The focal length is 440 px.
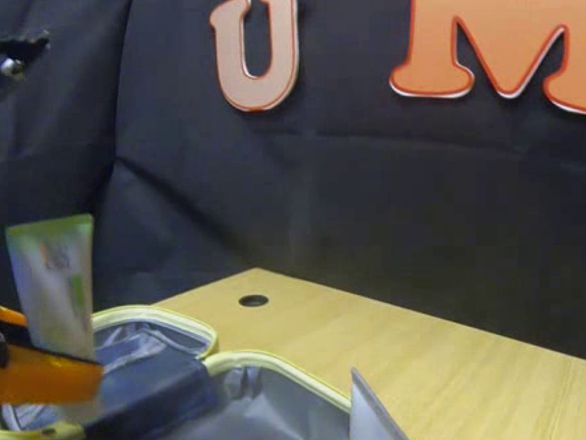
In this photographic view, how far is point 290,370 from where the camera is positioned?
37.1cm

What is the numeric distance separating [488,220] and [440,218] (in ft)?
0.23

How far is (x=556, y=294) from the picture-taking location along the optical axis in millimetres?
517

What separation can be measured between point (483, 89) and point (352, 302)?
1.403 ft

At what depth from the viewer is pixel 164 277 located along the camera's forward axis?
90.3 cm

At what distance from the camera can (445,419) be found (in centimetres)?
37.8

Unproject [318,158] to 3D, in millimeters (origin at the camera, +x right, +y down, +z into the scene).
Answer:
(38, -117, 721)

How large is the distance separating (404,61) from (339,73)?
0.11 m

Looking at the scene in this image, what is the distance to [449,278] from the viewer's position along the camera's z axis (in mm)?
621

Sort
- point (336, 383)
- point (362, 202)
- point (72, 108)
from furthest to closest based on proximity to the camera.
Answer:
1. point (72, 108)
2. point (362, 202)
3. point (336, 383)

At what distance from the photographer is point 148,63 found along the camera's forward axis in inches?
34.33

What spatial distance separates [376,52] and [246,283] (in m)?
0.51

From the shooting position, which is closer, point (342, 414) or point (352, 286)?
point (342, 414)

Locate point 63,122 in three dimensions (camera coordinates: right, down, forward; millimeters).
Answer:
(-512, -293, 876)

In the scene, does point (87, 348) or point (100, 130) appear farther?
point (100, 130)

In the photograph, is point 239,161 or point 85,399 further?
point 239,161

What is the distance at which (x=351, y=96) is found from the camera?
0.65 metres

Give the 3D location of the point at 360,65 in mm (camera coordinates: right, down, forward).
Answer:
(87, -271, 624)

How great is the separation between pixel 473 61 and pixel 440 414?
0.49 metres

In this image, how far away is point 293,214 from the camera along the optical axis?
2.586ft

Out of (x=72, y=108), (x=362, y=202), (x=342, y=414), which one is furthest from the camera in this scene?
(x=72, y=108)

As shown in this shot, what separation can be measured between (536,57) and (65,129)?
35.17 inches

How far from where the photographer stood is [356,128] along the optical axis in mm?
661
